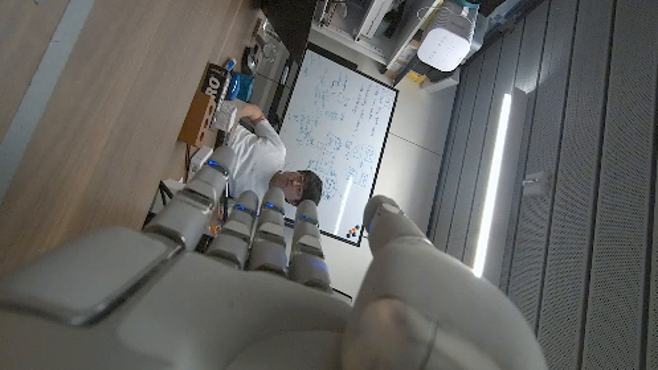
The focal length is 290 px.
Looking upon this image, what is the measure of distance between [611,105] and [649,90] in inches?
5.86

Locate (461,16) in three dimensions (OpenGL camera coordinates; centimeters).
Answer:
(88.7, 103.8, -204.1)

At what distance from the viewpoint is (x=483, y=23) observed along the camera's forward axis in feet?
7.660

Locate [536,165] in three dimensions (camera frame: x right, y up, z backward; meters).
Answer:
(1.251, 0.102, -1.786)

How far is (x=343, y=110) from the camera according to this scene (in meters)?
2.310

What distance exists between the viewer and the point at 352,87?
2.361 metres

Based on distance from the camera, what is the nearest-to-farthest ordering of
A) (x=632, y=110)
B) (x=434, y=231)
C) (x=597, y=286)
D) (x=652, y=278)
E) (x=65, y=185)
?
(x=65, y=185), (x=652, y=278), (x=597, y=286), (x=632, y=110), (x=434, y=231)

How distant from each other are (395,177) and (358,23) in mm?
1237

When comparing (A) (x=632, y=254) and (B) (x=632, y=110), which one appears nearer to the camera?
(A) (x=632, y=254)

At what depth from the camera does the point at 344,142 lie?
2.274m

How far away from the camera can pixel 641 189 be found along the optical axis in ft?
4.048

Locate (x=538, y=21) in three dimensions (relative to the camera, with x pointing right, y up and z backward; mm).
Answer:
(1547, 1109, -2256)

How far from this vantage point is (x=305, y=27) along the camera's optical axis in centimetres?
85.9

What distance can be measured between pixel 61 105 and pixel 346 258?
222.3 centimetres

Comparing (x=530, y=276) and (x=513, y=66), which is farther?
(x=513, y=66)

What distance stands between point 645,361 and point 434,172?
1922 millimetres

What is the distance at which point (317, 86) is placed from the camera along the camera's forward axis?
7.504 feet

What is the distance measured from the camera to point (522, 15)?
2.459 m

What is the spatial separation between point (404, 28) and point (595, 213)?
1.725 metres

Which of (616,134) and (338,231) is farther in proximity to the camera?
(338,231)

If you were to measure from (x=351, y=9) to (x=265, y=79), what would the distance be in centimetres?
93.4

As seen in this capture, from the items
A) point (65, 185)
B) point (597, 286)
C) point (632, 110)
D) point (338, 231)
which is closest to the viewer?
point (65, 185)

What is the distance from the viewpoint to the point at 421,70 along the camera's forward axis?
275.1 centimetres
